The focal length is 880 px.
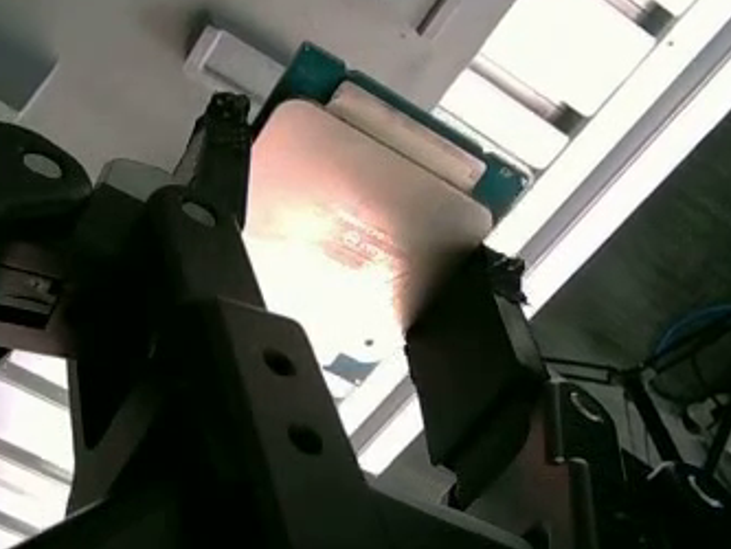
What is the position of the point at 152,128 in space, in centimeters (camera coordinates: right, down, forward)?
(-6.9, -4.7, 27.9)

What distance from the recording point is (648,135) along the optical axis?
11.79 inches

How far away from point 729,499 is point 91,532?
0.273ft

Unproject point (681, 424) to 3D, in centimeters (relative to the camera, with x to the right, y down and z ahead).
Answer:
(51.1, 24.5, 146.3)

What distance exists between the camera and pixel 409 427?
359mm

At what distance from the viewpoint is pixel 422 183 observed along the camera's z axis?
146mm

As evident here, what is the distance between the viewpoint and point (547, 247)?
320mm

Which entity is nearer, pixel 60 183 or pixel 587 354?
pixel 60 183

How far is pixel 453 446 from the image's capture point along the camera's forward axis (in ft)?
0.439

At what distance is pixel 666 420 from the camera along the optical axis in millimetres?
1424

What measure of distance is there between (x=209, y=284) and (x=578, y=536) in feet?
0.153

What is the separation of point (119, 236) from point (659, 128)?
0.770 feet

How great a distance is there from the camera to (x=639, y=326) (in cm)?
140.3

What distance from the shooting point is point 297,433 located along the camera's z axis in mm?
79

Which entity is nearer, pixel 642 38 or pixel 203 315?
pixel 203 315

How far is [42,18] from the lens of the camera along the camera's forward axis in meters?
0.258

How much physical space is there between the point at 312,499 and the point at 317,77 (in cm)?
8.0

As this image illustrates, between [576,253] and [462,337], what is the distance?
18.7 cm

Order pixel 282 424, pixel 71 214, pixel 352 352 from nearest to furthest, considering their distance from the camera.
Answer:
pixel 282 424 → pixel 71 214 → pixel 352 352

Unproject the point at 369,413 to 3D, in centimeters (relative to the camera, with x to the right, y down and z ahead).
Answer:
(0.1, 5.7, 35.5)

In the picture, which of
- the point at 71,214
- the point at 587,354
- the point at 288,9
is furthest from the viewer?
the point at 587,354

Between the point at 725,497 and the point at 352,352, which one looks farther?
the point at 352,352

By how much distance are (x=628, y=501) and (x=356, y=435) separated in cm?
26.5
